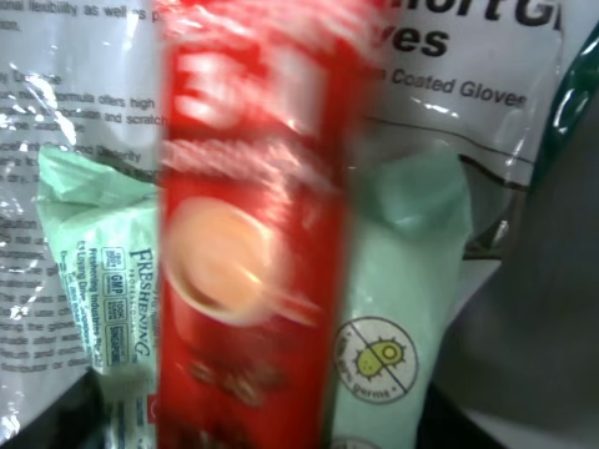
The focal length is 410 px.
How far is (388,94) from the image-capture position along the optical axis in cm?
8.0

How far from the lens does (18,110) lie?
0.081 metres

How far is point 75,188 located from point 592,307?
0.108 m

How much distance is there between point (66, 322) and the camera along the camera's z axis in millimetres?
92

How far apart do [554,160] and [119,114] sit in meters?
0.088

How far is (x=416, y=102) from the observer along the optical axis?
82 mm

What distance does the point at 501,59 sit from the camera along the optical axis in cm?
7.7

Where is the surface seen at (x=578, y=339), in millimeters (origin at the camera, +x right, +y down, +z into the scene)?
(58, 24, 90)

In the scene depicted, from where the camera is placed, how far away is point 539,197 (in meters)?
0.086

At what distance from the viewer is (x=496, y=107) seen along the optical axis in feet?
0.259

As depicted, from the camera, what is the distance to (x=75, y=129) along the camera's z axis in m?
0.081

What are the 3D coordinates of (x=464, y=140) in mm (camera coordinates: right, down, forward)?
(32, -16, 81)

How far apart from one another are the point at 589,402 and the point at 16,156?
0.135 m

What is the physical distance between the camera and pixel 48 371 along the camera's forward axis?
9.3cm

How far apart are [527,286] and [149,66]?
91 millimetres

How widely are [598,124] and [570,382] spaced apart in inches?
2.13

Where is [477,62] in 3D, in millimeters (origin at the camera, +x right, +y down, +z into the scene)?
(32, -29, 77)
